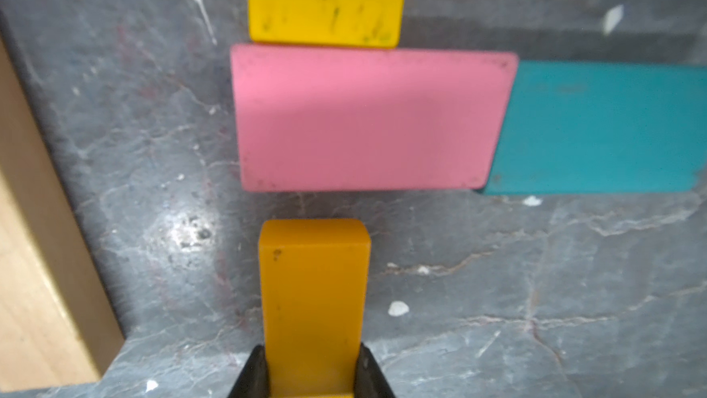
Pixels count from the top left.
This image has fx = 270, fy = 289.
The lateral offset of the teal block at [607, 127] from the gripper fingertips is 3 inches right.
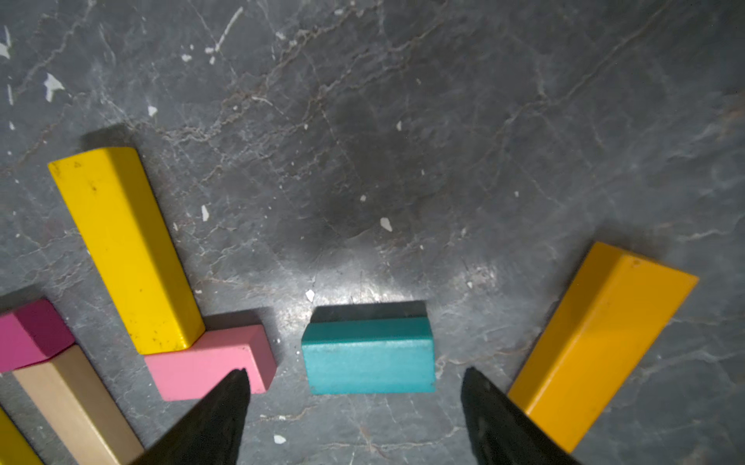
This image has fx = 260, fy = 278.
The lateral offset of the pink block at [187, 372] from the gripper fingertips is 3 inches left.
